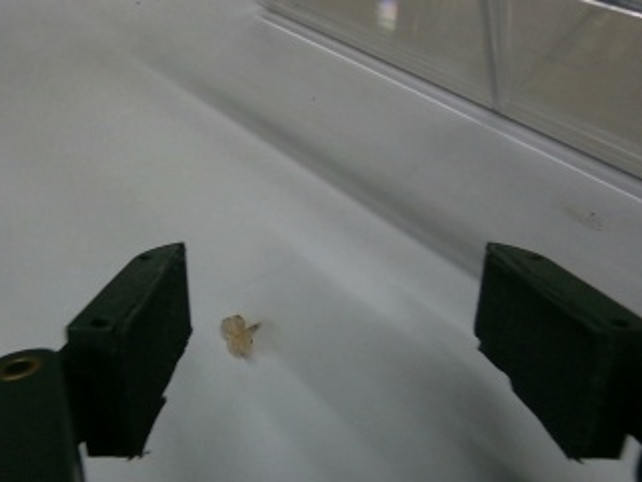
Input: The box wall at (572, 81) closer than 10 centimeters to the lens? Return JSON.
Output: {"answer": false}
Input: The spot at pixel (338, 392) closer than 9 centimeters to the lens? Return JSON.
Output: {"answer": false}
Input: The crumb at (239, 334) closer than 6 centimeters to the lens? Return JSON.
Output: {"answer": false}
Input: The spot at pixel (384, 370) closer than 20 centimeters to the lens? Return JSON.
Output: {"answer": true}
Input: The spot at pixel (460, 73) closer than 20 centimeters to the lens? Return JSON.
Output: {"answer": true}
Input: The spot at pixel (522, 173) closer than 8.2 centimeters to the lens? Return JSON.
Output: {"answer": false}
